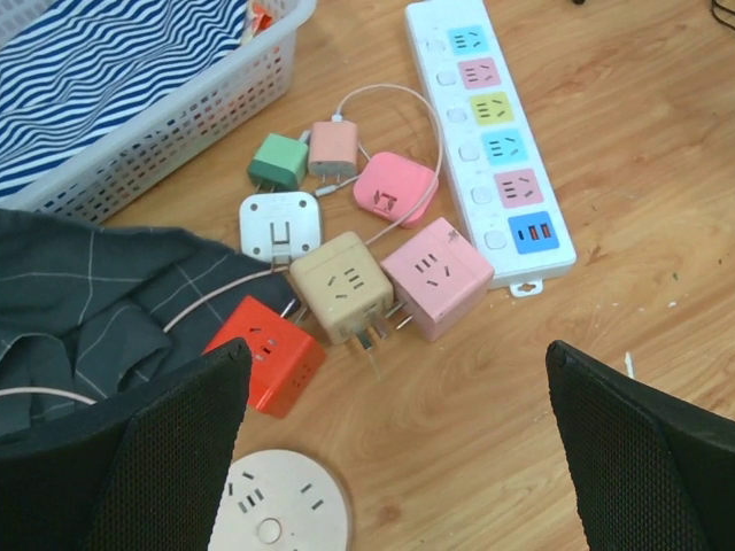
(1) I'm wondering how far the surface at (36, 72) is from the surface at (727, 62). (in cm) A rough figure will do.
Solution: It comes to 66 cm.
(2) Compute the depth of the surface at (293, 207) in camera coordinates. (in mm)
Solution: 410 mm, roughly.
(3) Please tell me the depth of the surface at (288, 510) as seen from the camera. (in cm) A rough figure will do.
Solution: 32 cm, roughly.
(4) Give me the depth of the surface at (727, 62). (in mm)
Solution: About 476 mm.
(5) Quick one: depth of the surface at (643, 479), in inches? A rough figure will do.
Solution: It's roughly 3 in from the lens.
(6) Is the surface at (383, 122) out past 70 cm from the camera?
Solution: no
